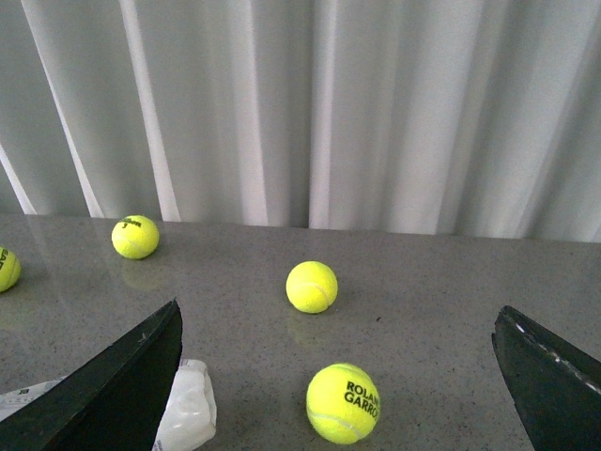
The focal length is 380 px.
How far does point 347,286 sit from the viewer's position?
21.61 inches

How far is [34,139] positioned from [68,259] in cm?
23.0

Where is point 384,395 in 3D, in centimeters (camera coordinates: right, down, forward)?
(8.8, 17.3, 39.0)

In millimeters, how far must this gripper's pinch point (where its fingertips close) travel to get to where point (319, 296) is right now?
370

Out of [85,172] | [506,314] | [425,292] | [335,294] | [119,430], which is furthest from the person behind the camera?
[85,172]

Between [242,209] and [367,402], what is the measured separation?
18.14 inches

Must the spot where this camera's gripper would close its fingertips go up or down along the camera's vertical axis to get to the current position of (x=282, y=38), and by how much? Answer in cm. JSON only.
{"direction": "up", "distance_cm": 29.6}

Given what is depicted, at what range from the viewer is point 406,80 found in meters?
0.56

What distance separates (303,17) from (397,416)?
52.5 cm

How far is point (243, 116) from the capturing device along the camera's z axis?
0.59m

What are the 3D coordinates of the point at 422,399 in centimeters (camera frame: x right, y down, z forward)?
(12.6, 17.7, 38.7)

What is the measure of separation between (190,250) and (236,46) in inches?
12.83

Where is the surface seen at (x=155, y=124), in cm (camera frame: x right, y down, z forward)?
(-23.0, -16.7, 58.9)

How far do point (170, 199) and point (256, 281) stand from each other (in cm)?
24.6

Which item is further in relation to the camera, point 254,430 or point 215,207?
point 215,207

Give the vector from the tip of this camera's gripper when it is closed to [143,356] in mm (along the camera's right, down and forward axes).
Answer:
(-41, 4, -22)

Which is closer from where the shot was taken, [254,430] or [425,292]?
[254,430]

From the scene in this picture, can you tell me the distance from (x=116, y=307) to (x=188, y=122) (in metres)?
0.31

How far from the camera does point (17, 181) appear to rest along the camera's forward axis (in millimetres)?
669

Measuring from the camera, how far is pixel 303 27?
0.54 metres

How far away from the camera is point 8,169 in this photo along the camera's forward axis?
25.80 inches

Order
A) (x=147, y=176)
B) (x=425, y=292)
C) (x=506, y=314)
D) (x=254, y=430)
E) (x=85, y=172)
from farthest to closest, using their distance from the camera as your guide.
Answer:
(x=147, y=176) → (x=85, y=172) → (x=425, y=292) → (x=254, y=430) → (x=506, y=314)

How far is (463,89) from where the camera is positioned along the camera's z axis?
0.54 meters

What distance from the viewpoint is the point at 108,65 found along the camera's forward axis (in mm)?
577

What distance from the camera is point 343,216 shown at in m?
0.68

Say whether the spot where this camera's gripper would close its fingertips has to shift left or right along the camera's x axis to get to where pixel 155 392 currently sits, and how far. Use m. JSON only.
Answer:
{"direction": "left", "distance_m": 0.041}

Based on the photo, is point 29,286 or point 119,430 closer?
point 119,430
